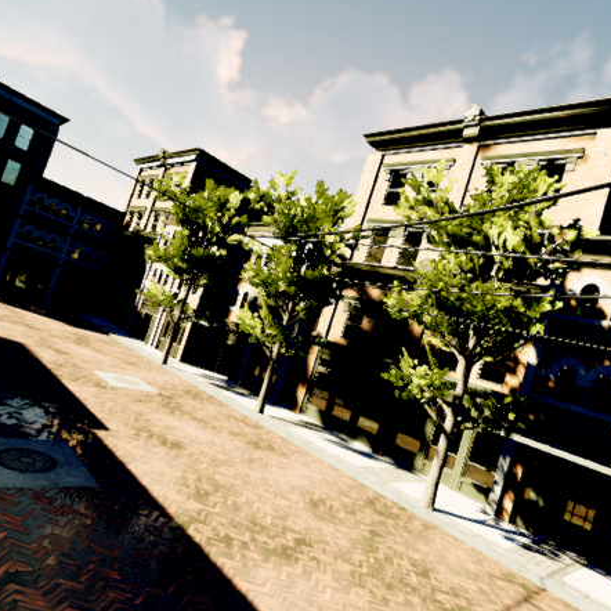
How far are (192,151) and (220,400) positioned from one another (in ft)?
71.1

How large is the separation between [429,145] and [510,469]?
1462 centimetres

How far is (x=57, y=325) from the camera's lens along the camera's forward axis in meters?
25.8

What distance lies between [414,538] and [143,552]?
700 cm

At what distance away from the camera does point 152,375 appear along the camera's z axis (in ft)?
66.4

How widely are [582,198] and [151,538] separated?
17.3 metres

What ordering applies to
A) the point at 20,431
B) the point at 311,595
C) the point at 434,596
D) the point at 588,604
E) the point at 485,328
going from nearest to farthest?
the point at 311,595, the point at 434,596, the point at 20,431, the point at 588,604, the point at 485,328

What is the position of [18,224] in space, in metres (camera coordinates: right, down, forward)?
(-22.91, -6.47, 33.47)

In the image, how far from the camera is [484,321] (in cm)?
1290

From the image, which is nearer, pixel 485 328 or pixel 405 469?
pixel 485 328

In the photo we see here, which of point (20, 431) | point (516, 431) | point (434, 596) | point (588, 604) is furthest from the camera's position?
point (516, 431)

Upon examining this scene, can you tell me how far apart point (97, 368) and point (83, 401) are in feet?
18.2

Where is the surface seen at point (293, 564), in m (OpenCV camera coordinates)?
(-0.23, 4.40, 7.55)

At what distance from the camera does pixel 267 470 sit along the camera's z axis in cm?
1210

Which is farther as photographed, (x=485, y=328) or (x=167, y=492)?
(x=485, y=328)

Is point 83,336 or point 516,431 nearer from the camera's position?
point 516,431

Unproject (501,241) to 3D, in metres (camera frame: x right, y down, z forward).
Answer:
(5.21, -1.75, 12.37)

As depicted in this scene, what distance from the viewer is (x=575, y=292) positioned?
606 inches

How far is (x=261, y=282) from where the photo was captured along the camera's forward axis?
714 inches

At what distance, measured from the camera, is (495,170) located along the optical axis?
1357 centimetres

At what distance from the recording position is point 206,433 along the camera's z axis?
44.9ft

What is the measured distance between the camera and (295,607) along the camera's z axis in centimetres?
637

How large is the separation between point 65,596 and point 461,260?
1244cm
